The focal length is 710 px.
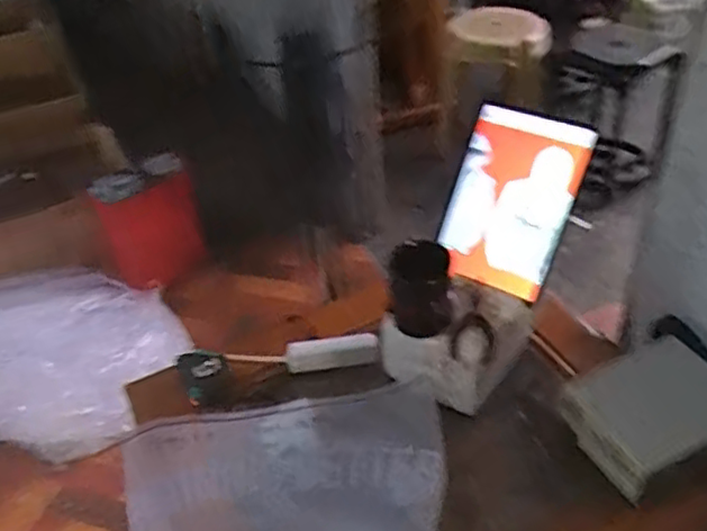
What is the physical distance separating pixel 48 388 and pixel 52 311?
33.0 cm

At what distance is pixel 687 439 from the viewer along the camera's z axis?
831mm

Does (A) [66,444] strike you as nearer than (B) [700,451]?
No

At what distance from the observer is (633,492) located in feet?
2.692

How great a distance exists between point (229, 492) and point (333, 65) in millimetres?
1490

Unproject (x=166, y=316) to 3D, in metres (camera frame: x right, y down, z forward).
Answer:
(-0.497, 0.136, 1.861)

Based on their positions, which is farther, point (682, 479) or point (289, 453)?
point (289, 453)

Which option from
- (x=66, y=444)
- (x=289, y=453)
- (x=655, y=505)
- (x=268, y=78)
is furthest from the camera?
(x=268, y=78)

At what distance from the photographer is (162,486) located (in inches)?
36.00

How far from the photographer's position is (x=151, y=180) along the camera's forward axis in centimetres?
203.2

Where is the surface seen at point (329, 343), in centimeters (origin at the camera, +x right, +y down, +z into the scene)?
(-3.4, 11.3, 101.8)

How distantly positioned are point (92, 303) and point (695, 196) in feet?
4.880

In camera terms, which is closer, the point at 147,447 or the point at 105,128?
the point at 147,447

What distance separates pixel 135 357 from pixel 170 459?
2.759ft

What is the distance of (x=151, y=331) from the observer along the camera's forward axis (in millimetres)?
1832

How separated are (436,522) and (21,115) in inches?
95.70

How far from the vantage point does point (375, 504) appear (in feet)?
2.772

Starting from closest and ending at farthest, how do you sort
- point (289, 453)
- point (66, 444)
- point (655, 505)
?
1. point (655, 505)
2. point (289, 453)
3. point (66, 444)

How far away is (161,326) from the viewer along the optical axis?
1.846 m

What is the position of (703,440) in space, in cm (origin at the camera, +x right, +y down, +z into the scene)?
(40.3, 20.2, 83.5)

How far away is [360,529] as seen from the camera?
825 mm

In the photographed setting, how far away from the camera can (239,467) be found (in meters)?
0.907

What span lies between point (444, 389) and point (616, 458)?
216 millimetres
